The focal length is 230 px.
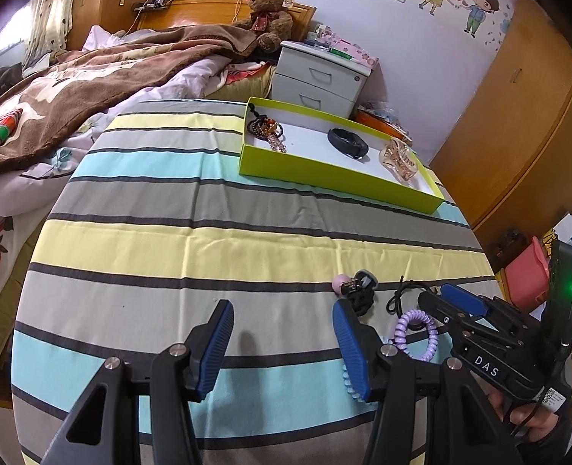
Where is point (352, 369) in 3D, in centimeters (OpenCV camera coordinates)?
(2.6, 5.3, 7.6)

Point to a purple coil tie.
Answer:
(418, 334)

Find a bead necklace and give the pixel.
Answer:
(266, 129)

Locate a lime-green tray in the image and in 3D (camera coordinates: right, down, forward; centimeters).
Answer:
(323, 171), at (3.7, -6.0, 22.2)

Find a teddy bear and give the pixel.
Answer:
[268,17]

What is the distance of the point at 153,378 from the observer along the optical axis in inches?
2.19

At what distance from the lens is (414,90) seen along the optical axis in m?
1.032

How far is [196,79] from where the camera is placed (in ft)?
1.675

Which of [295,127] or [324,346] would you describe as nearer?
[324,346]

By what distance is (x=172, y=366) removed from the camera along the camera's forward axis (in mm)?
63

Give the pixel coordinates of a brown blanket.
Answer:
(76, 93)

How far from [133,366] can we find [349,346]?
8.8 cm

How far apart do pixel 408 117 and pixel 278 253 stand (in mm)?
1427

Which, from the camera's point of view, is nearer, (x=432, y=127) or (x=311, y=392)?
(x=311, y=392)

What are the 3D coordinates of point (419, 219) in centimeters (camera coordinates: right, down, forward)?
(17.7, -2.0, 27.2)

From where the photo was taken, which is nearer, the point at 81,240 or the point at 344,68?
the point at 81,240

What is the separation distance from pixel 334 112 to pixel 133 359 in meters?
1.059

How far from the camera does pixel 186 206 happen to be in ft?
0.585

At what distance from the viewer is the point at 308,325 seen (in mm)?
147

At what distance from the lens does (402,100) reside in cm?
110.0

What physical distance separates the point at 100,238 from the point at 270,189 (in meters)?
0.156

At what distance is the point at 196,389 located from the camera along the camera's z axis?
5.9 cm
